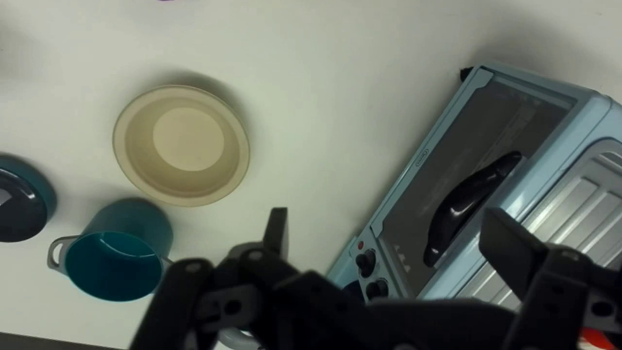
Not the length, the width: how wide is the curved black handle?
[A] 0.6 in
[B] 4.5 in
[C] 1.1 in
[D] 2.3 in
C
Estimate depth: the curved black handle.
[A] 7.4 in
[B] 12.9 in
B
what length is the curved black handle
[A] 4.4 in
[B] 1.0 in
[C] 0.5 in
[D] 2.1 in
A
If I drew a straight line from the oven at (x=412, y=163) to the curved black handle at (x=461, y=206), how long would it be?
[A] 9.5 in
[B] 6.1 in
B
